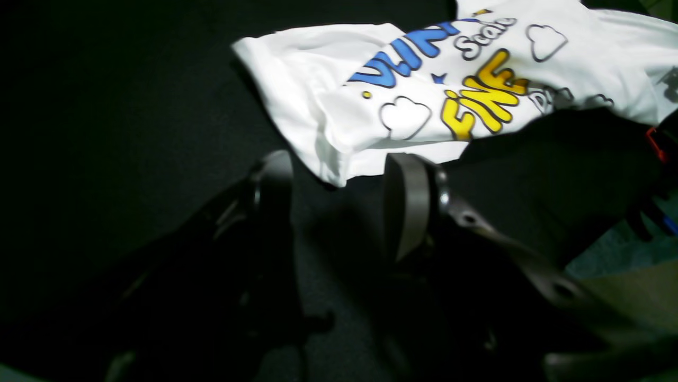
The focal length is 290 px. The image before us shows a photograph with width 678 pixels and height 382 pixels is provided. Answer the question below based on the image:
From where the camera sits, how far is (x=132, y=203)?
9.40 inches

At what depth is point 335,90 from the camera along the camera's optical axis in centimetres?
26.2

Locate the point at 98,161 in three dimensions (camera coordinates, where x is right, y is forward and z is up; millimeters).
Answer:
(-211, 244, 28)

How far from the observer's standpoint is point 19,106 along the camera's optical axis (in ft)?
0.81

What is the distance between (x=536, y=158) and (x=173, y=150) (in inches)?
15.37

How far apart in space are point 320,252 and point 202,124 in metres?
0.16

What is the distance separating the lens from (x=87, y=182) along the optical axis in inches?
9.34

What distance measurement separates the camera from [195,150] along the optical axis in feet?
0.86

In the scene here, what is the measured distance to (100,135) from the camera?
0.25 m

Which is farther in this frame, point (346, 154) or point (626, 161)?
point (626, 161)

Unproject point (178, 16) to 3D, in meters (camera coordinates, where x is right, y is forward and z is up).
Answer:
(-0.178, 0.306, 0.191)

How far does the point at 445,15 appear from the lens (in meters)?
0.39

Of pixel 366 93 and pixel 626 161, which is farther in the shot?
pixel 626 161

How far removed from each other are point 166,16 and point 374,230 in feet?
1.03

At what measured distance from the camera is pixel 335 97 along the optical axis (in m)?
0.26

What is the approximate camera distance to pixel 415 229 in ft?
0.28

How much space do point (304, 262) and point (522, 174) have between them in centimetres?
26.4

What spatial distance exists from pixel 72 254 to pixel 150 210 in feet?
0.20

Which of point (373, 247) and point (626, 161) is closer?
point (373, 247)

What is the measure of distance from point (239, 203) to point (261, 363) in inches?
7.46

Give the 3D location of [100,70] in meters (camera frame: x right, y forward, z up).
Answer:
(-0.232, 0.270, 0.117)
